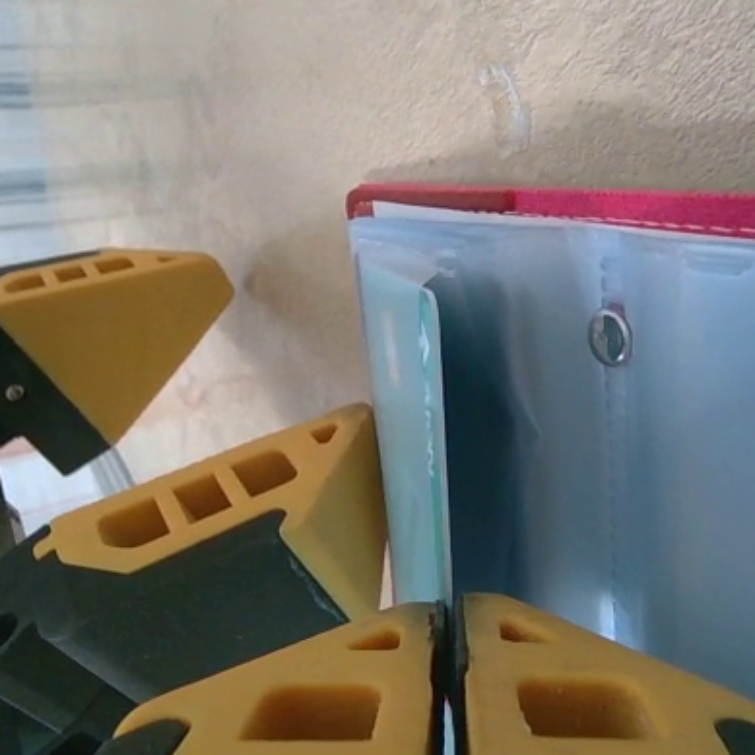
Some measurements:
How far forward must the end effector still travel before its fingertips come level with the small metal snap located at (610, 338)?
0.021 meters in the pointing direction.
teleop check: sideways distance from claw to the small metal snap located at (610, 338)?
Probably 0.020 meters to the right.
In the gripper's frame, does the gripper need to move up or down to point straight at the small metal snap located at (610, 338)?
Go up.
